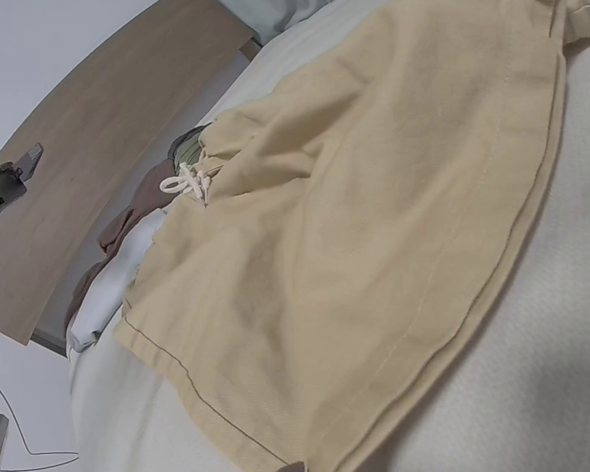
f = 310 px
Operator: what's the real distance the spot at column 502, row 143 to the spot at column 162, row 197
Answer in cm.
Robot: 50.8
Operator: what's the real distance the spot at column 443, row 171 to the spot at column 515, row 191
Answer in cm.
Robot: 3.1
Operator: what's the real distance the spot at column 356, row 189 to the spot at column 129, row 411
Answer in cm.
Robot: 24.8
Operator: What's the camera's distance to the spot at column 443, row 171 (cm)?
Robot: 11.7
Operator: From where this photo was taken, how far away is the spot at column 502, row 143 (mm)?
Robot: 104
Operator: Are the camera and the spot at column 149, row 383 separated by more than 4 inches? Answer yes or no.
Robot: yes
